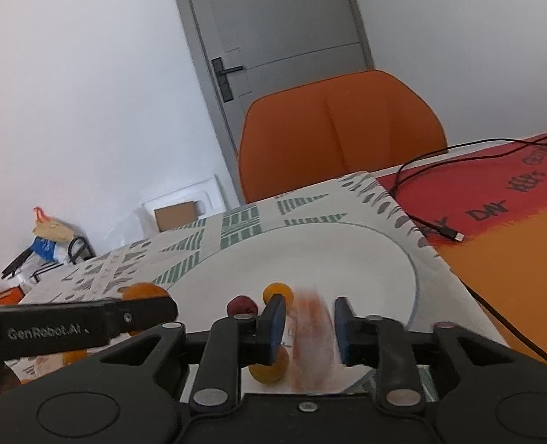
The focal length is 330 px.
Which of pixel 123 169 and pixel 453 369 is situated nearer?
pixel 453 369

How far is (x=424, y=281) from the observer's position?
0.225m

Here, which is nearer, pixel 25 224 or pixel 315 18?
pixel 315 18

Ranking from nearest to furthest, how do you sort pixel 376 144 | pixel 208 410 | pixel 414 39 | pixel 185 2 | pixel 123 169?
pixel 208 410, pixel 376 144, pixel 414 39, pixel 185 2, pixel 123 169

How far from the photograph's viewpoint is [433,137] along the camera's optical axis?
651mm

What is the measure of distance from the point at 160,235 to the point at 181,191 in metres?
1.245

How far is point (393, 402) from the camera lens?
0.052 meters

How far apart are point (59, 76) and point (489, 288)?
2060 mm

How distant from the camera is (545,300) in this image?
17.3cm

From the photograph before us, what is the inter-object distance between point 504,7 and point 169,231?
891 millimetres

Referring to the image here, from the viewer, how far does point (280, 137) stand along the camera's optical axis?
72.2 centimetres

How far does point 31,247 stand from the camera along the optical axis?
160.3 cm

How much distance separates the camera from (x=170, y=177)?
67.29 inches

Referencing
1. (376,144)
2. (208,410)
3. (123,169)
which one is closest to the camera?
(208,410)

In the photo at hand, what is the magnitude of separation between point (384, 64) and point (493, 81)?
2.605ft

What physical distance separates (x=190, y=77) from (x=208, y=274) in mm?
1495

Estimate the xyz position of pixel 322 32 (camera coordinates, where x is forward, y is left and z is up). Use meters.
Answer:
(1.457, -0.224, 0.963)

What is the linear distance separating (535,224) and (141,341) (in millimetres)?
342

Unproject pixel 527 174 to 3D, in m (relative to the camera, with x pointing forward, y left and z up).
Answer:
(0.340, -0.336, 0.066)

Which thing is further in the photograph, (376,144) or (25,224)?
(25,224)

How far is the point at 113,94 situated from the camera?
1.520 metres

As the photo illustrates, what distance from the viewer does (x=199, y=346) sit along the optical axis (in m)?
0.088

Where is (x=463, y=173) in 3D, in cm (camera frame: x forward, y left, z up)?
(40.2, -26.4, 6.9)
